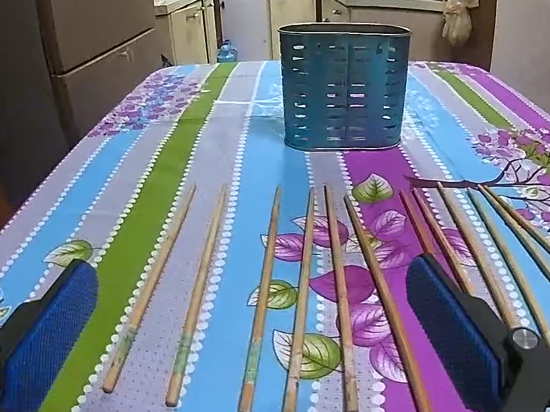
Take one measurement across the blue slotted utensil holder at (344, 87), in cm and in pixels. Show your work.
Actual span ≈ 14.5 cm
Edge pixels: (281, 87), (406, 87)
Span in the image = 406 - 281 = 125 px
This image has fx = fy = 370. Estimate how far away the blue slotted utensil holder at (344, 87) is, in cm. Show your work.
Depth = focal length × actual span / span in the image = 370 × 14.5 / 125 = 42.9 cm
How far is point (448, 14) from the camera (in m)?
1.31
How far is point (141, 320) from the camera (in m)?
0.24
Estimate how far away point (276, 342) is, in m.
0.22
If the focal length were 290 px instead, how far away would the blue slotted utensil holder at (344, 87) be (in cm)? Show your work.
Depth = focal length × actual span / span in the image = 290 × 14.5 / 125 = 33.6 cm
